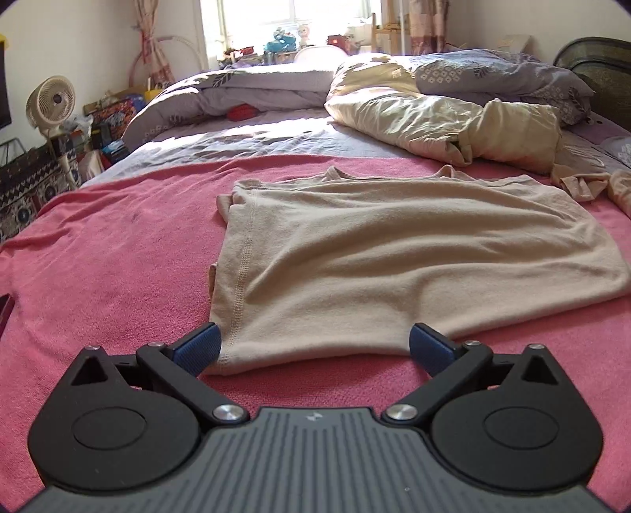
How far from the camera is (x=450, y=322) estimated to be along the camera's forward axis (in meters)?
0.154

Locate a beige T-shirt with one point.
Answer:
(394, 252)

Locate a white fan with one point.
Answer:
[51, 102]

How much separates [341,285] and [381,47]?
2392 mm

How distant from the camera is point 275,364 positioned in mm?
146

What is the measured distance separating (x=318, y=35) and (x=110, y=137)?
2.111 m

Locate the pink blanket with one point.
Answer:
(118, 256)

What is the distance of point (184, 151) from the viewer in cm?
59.5

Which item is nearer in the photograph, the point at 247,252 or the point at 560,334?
the point at 560,334

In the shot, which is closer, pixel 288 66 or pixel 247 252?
pixel 247 252

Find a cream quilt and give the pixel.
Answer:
(434, 114)

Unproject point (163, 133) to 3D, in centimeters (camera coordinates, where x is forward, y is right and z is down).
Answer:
(84.0, -52.1, -41.9)

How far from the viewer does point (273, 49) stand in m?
2.325

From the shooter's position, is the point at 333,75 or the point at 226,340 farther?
the point at 333,75

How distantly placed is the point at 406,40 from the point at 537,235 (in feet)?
7.113

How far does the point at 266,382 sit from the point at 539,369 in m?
0.122

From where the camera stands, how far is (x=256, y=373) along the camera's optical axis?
143mm

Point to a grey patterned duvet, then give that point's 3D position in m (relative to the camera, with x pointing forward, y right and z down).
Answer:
(493, 75), at (0.748, 0.617, -0.638)

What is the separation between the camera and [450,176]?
367 mm

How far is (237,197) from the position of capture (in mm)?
278

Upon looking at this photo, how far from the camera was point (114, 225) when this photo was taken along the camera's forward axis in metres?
0.309

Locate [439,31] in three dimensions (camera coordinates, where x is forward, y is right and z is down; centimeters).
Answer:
(151.4, 88.2, -162.2)
